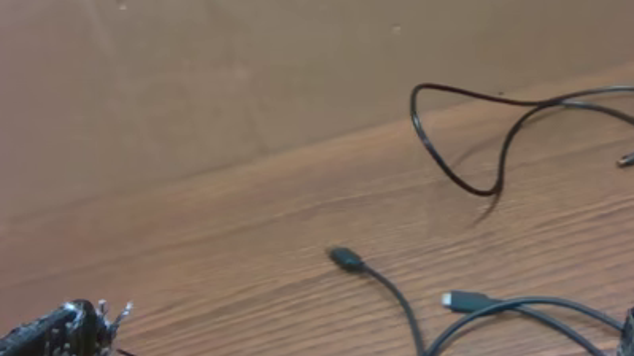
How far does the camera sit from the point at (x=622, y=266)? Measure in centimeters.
About 31.7 cm

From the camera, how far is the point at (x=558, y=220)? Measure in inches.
About 14.7 in

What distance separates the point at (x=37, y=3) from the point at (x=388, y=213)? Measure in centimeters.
About 47.2 cm

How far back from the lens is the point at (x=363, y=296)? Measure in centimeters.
About 38.1 cm

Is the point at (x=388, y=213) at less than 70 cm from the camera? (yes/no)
Yes

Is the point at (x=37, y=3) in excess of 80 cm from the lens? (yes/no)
No

